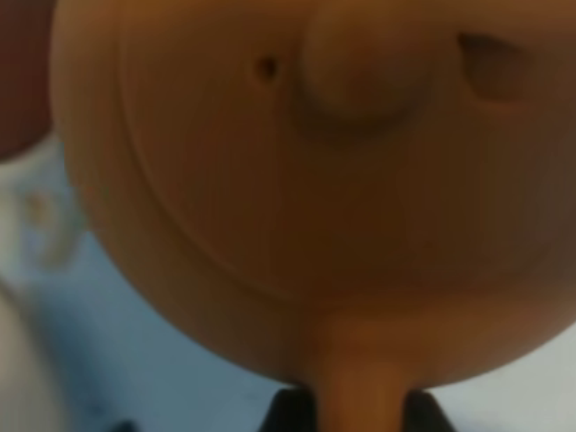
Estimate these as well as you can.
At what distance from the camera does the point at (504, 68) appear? ~9cm
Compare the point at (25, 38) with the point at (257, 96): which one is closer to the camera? the point at (257, 96)
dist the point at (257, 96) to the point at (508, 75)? ~3cm
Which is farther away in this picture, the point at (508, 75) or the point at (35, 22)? the point at (35, 22)
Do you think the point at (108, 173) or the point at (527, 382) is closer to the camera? the point at (108, 173)
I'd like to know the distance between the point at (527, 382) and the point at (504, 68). ~11cm
